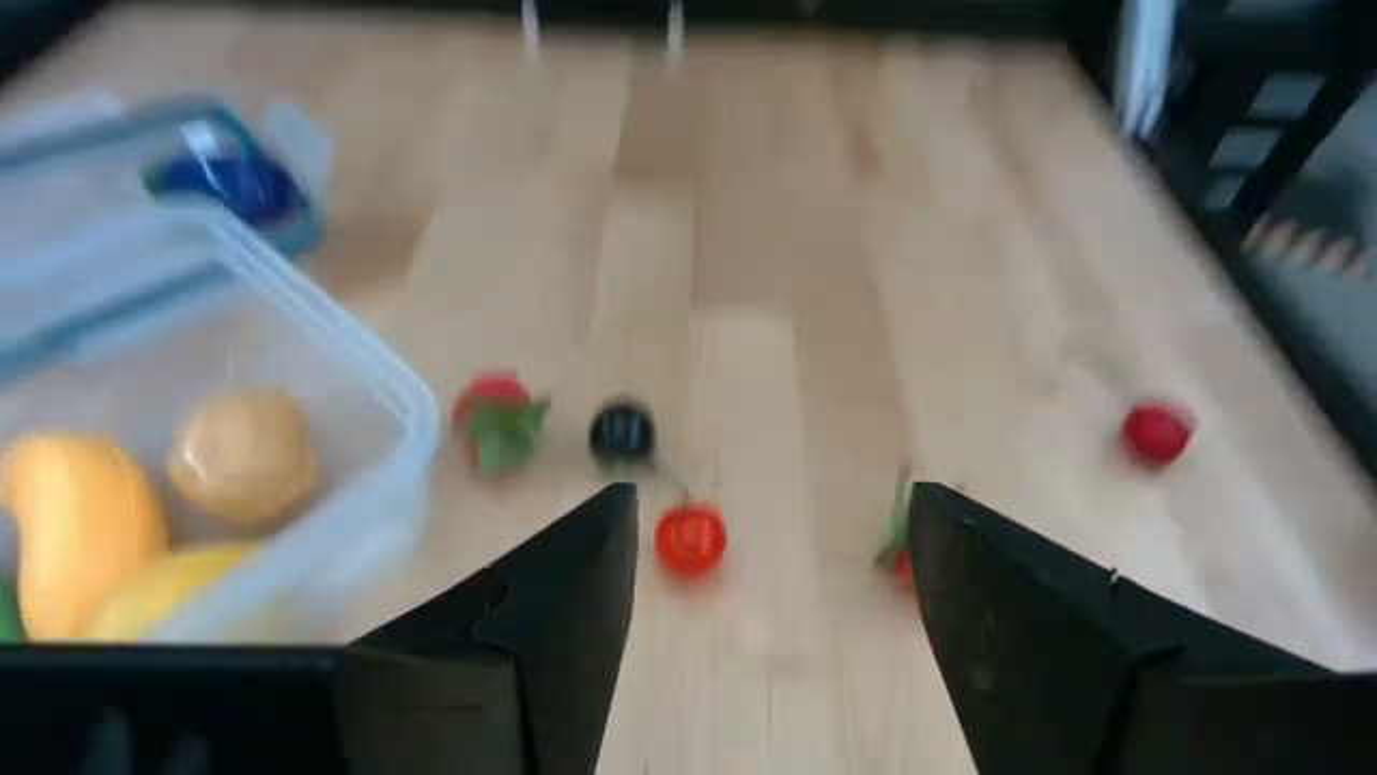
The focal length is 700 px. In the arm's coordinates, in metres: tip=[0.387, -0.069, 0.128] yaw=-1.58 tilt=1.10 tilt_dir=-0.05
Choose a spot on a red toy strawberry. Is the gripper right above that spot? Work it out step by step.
Red toy strawberry: pixel (500, 416)
Going straight down, the gripper lands at: (698, 760)
Error right in the picture ~ -0.073 m
Error up in the picture ~ 0.104 m
Picture right, in the arm's axes = (cos(yaw), sin(yaw)) = (cos(-1.58), sin(-1.58)) = (-0.009, -1.000)
Picture up, in the arm's axes = (-sin(yaw), cos(yaw)) = (1.000, -0.009)
Move = error right * picture right + error up * picture up = -0.073 * (-0.009, -1.000) + 0.104 * (1.000, -0.009) = (0.105, 0.072) m
Target = tip + move = (0.387, -0.069) + (0.105, 0.072) = (0.492, 0.003) m
Distance to move = sqrt(0.105**2 + 0.072**2) = 0.127 m
Lined up (within 0.02 m)? 0.127 >= 0.02, so no
